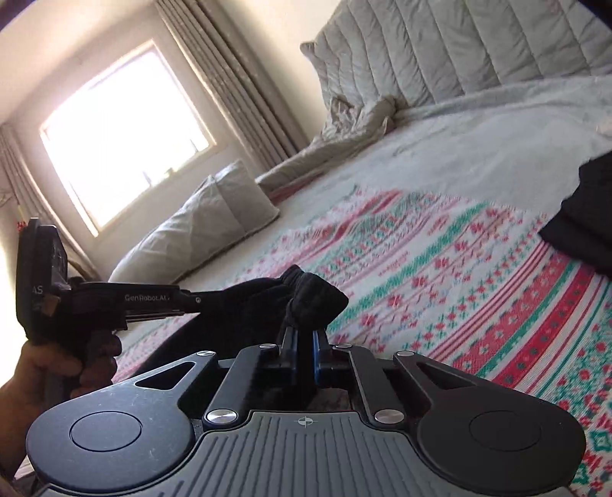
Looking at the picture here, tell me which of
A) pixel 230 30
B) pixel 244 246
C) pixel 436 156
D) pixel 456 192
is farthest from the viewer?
pixel 230 30

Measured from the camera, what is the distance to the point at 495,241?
0.682 feet

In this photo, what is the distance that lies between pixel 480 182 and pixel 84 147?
2868 millimetres

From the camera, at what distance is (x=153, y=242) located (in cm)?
73.8

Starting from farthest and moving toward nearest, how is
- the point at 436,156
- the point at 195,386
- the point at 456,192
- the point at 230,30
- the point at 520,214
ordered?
the point at 230,30 → the point at 436,156 → the point at 456,192 → the point at 520,214 → the point at 195,386

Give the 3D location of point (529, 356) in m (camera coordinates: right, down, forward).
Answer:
(0.121, 0.050, 0.115)

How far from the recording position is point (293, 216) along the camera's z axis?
2.042 feet

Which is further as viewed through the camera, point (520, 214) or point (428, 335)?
point (520, 214)

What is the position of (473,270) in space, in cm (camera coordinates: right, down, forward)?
(13.0, 0.4, 19.8)

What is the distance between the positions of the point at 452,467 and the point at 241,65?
265.4cm

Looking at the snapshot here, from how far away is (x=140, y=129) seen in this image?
6.582ft

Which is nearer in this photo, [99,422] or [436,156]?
[99,422]

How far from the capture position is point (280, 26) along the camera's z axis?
4.563 feet

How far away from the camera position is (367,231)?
34.9 cm

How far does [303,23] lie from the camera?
1.194 meters

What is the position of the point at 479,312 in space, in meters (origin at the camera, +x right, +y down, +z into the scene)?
(0.113, 0.031, 0.163)

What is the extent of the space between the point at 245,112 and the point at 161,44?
1152 millimetres

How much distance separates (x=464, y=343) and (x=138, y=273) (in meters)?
0.787

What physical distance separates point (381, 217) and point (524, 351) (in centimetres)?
26.7

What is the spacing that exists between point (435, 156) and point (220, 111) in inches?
83.23

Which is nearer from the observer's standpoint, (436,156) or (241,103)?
(436,156)

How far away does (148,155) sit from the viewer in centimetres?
210.1

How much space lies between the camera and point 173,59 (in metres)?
1.828
